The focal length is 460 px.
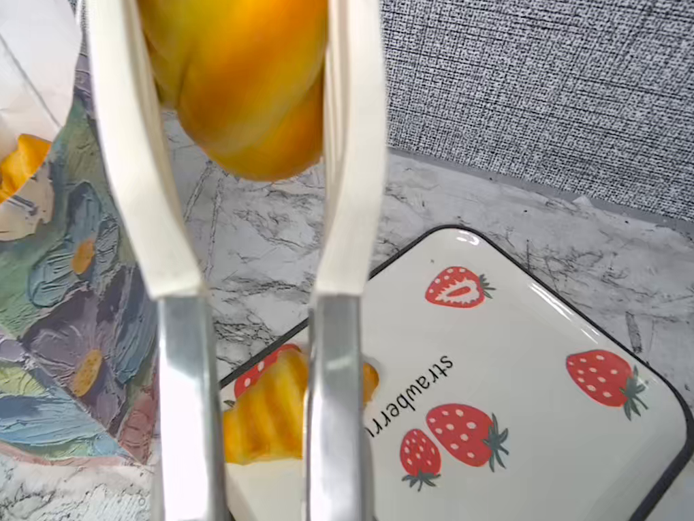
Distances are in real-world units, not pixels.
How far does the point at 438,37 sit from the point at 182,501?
0.56 m

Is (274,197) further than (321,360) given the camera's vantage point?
Yes

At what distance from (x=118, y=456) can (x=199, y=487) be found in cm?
32.6

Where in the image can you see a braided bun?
(239, 21)

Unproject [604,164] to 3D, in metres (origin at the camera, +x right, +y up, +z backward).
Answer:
(0.288, 0.103, -0.584)

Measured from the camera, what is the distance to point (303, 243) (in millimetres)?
502

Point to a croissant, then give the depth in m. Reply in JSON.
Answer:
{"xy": [270, 413], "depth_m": 0.343}

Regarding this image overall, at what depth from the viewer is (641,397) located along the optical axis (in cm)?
43.6

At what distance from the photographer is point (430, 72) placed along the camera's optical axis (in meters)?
0.56

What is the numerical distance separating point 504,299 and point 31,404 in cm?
41.4

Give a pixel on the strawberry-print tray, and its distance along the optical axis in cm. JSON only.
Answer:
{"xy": [559, 434], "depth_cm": 41.1}

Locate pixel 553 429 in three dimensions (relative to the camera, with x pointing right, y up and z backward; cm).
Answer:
(16.4, -13.1, -41.1)

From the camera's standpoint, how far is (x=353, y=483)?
0.06 m

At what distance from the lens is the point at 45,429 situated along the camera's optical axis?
25.8cm

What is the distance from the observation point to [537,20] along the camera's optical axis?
0.50 m

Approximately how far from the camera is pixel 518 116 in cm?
57.4

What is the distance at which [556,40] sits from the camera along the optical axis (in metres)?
0.51

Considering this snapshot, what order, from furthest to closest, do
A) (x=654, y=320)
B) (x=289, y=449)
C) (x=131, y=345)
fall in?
(x=654, y=320), (x=289, y=449), (x=131, y=345)

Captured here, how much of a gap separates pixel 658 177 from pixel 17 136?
653 millimetres

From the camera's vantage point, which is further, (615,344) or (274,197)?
(274,197)
